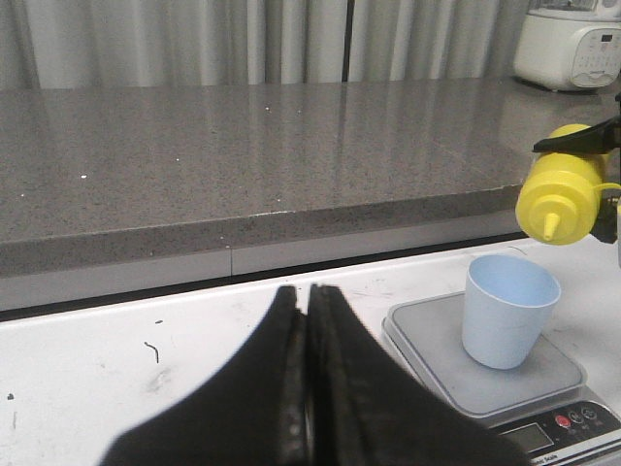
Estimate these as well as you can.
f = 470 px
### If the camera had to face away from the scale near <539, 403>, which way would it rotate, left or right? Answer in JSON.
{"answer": "left"}

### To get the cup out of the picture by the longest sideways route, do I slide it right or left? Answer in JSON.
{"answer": "left"}

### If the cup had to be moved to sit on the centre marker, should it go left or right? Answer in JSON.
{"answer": "left"}

